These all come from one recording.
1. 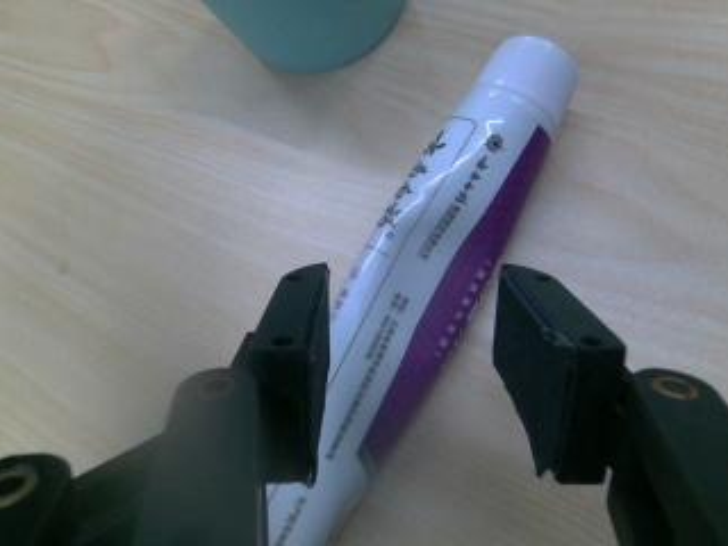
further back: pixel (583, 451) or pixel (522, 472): Pixel (522, 472).
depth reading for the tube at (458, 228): 13 cm.
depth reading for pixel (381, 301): 13 cm.
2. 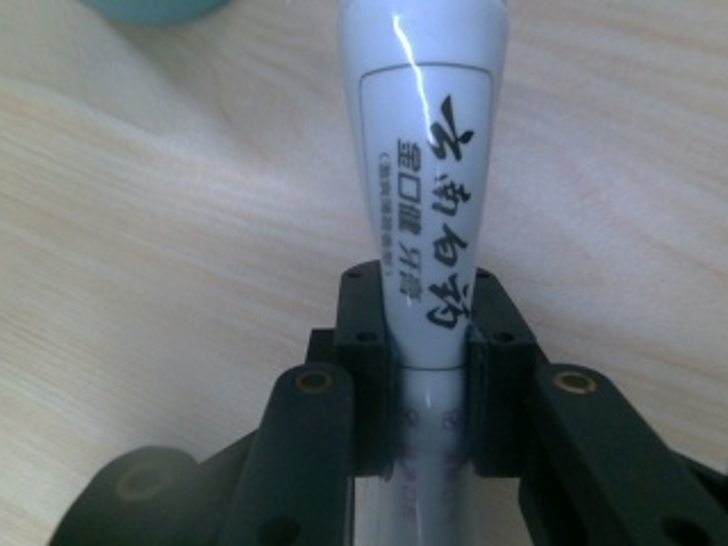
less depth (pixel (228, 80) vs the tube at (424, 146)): The tube at (424, 146).
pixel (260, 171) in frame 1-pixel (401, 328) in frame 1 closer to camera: Pixel (401, 328) in frame 1.
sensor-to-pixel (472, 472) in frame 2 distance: 9 cm.
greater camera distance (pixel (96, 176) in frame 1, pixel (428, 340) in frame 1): Pixel (96, 176) in frame 1.
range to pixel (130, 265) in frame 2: 15 cm.
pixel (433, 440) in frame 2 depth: 8 cm.
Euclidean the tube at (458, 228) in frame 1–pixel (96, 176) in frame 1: 16 cm.
